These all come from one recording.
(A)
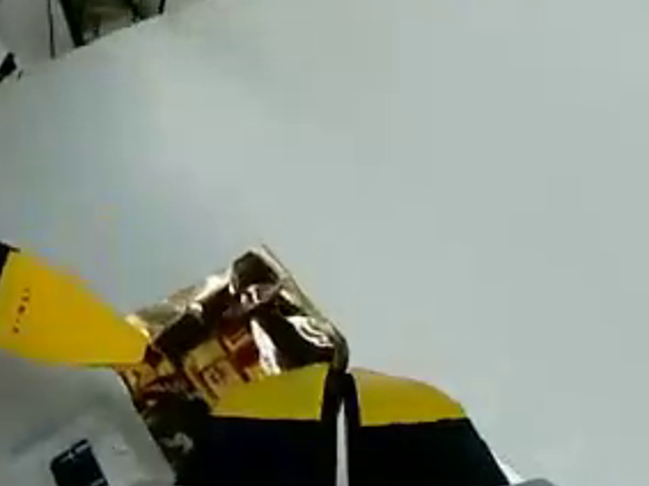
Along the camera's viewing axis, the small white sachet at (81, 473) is 15.5 centimetres out.
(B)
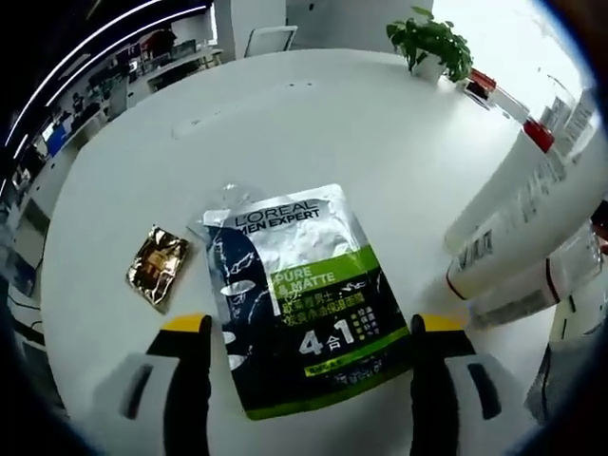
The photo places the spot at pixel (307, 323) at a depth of 11.5 centimetres.
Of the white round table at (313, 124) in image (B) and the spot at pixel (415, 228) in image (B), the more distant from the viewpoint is the white round table at (313, 124) in image (B).
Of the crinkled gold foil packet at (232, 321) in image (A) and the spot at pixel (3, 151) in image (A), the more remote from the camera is the spot at pixel (3, 151) in image (A).
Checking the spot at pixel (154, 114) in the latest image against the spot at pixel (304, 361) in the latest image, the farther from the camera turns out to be the spot at pixel (154, 114) in the latest image.
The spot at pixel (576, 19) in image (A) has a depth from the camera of 37.6 centimetres.
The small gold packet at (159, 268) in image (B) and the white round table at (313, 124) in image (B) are 24.0 centimetres apart.
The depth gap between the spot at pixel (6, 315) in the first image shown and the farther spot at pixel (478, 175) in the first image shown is 14.7 centimetres.
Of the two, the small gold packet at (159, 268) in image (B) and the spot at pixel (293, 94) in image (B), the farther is the spot at pixel (293, 94) in image (B).
